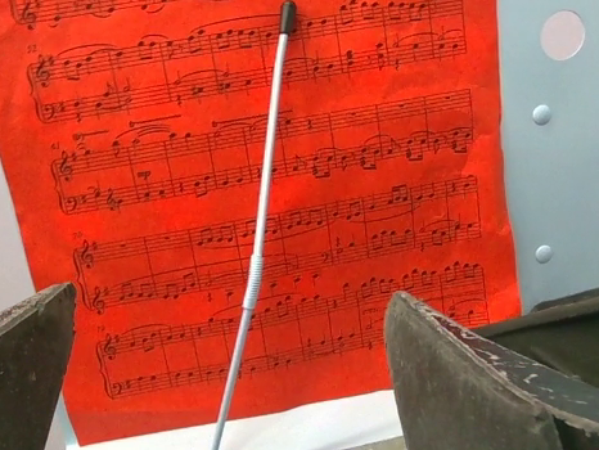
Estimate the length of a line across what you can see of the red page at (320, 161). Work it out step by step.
True size ≈ 20.6 cm
Edge pixels: (9, 183), (499, 149)
Size in the image = sqrt((499 - 9)^2 + (183 - 149)^2) = 491 px
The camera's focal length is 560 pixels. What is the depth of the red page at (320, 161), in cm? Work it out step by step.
Depth = focal length * true size / size in the image = 560 * 20.6 / 491 = 23.5 cm
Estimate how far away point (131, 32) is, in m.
0.218
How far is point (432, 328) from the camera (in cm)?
11.2
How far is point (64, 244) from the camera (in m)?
0.232
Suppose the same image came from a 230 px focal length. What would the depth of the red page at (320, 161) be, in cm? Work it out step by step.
Depth = focal length * true size / size in the image = 230 * 20.6 / 491 = 9.6 cm
